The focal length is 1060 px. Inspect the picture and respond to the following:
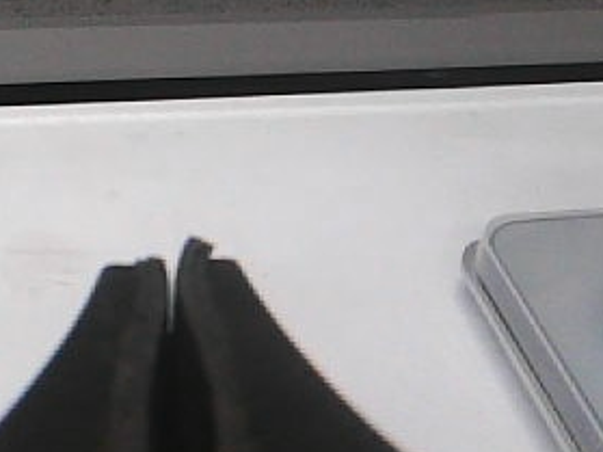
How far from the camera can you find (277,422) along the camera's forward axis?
8.6 cm

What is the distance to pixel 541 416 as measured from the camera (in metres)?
0.449

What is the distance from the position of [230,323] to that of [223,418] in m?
0.019

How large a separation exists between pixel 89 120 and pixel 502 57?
24.9 cm

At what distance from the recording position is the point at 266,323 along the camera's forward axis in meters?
0.106

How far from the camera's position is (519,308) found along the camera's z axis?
0.446 m

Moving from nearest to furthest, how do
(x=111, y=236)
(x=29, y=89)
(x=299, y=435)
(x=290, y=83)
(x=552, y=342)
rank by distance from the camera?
(x=299, y=435) < (x=552, y=342) < (x=111, y=236) < (x=29, y=89) < (x=290, y=83)

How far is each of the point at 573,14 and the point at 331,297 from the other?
25.8cm

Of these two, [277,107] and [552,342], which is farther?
[277,107]

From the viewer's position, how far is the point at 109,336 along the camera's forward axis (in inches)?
4.05

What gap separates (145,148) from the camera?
55.8 cm

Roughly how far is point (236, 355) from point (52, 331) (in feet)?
1.203

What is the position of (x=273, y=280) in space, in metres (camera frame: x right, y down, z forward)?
(-0.013, 0.024, 0.491)

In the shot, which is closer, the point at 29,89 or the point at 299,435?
the point at 299,435

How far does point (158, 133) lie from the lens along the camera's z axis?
1.868 feet

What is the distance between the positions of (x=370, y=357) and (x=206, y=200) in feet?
0.397

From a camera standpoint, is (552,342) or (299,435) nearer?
(299,435)

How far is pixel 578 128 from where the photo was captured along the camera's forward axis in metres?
0.619

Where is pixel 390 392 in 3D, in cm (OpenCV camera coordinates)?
(3.5, 6.6, 44.9)

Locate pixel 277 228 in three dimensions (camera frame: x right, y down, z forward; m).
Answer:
(-0.012, 0.001, 0.521)

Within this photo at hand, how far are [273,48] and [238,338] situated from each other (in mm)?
508

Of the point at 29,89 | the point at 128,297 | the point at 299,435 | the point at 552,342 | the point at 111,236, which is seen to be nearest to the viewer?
the point at 299,435

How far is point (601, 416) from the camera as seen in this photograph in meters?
0.406
